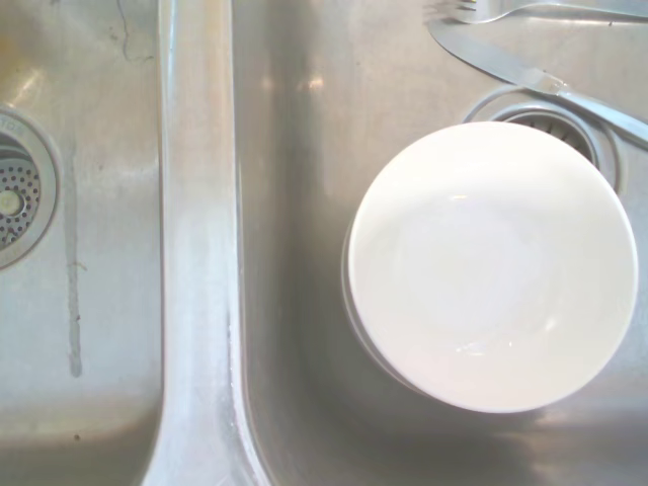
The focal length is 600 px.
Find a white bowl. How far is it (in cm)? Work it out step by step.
Pixel: (491, 265)
Edges: (447, 403), (538, 130)
Size in the image = sqrt((538 - 447)^2 + (403 - 130)^2) = 288 px
Actual size ≈ 15.8 cm
Distance = focal length * actual size / size in the image = 600 * 15.8 / 288 = 32.9 cm
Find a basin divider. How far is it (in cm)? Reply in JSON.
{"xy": [197, 254], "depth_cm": 23.4}
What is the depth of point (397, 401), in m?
0.424
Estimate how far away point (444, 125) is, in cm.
43.5
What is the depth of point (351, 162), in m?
0.432
